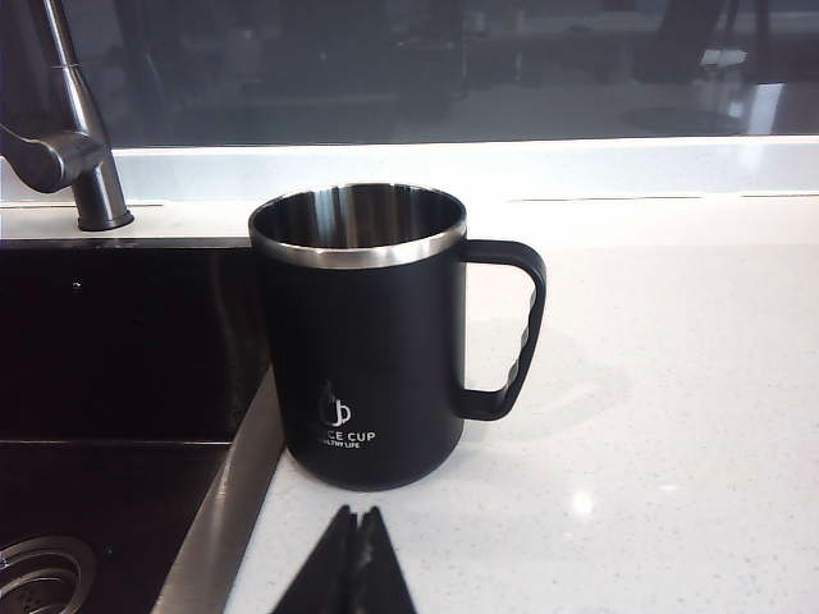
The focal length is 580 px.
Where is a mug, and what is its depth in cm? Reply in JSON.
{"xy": [362, 261], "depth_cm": 18.9}
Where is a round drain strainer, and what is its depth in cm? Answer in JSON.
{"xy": [46, 572], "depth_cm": 45.3}
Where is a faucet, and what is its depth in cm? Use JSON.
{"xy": [74, 156], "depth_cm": 48.8}
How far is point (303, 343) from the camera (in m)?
0.209
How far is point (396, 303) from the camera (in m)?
0.200
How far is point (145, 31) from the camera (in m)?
0.550
